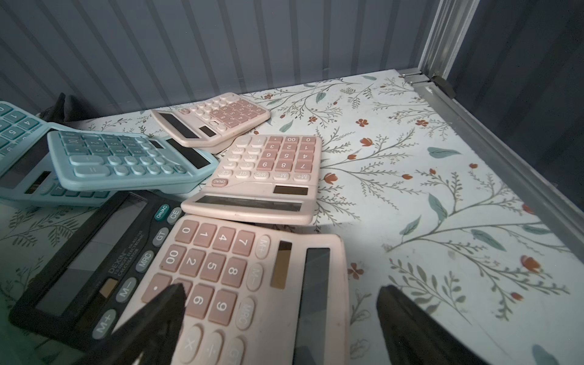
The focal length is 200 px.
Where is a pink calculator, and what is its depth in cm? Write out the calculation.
Location: (262, 279)
Endpoints: (135, 289), (347, 289)
Size in the image = 347 − 135 = 212 px
Actual size ≈ 15.4 cm
Distance from the camera = focal length × actual size ÷ size in the image = 200 × 15.4 ÷ 212 = 14.5 cm
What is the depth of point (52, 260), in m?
0.168
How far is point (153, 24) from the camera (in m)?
0.335
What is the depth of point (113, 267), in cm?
17.7
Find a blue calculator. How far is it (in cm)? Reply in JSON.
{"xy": [98, 160], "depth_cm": 19.7}
